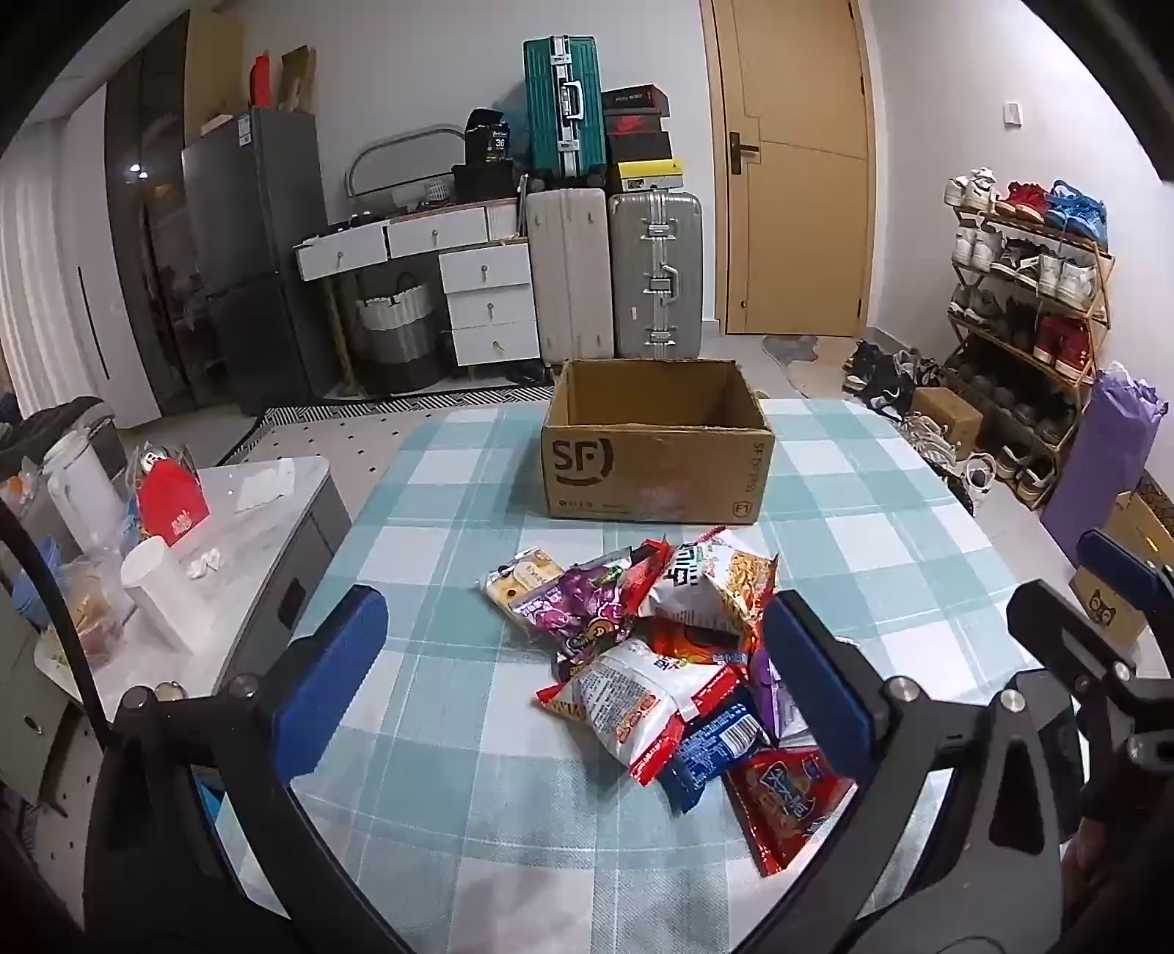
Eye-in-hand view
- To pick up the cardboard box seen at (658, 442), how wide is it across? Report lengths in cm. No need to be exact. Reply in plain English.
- roughly 24 cm
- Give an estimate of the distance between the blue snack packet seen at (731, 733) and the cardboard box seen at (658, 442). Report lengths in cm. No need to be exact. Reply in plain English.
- 29 cm
